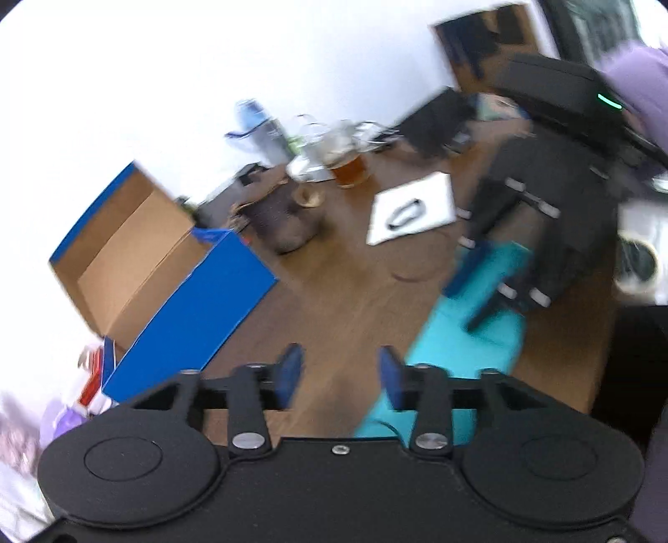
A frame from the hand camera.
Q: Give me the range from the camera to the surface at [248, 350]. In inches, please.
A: Roughly 13.8 inches.
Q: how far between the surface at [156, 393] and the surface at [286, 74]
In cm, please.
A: Roughly 84.8 centimetres.
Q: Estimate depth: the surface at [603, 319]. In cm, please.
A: Roughly 15.7 centimetres.
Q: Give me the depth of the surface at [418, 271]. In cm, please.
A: Roughly 28.5 centimetres.
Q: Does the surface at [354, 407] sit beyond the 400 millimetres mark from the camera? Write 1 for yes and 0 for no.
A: 0
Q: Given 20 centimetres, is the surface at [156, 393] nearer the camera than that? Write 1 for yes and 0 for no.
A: 1
